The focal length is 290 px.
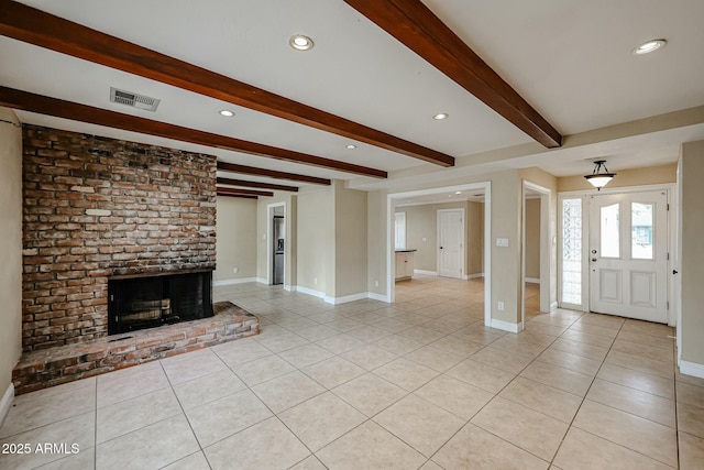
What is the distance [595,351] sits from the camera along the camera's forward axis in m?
3.63

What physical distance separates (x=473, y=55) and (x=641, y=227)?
5121 millimetres

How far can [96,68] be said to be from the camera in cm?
202

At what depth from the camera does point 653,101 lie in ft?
8.09

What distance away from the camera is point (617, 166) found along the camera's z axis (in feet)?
15.4

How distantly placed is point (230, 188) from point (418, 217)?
6.29 m

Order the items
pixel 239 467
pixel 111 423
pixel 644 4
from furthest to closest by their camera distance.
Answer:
pixel 111 423 > pixel 239 467 > pixel 644 4

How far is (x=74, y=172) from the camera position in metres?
3.22

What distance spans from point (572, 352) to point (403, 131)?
339 cm

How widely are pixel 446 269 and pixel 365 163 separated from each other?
6.05 m

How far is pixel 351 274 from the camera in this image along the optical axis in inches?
247

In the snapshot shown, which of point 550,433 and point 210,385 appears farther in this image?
point 210,385

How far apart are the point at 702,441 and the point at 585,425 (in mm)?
705

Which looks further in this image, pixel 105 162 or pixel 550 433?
pixel 105 162

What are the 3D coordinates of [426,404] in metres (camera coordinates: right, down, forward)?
(0.64, 1.45, 2.51)

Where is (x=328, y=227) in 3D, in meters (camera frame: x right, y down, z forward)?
(-0.50, -0.16, 6.18)

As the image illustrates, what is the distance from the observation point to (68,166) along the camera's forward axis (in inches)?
125

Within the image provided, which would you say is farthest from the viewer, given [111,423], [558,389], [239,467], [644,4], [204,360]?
[204,360]

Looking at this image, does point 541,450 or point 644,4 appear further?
point 541,450

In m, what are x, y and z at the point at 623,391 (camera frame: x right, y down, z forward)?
(2.52, 1.45, 2.72)

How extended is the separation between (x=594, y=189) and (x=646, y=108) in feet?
10.4

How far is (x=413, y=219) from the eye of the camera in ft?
34.8

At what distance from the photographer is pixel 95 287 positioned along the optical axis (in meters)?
3.32
